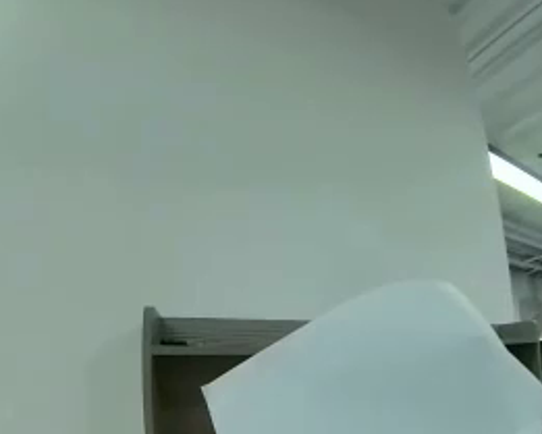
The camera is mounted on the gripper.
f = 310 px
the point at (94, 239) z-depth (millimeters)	598
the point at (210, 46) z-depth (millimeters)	846
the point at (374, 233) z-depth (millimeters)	735
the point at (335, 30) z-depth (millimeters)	1013
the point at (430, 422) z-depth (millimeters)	127
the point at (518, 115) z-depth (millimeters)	1833
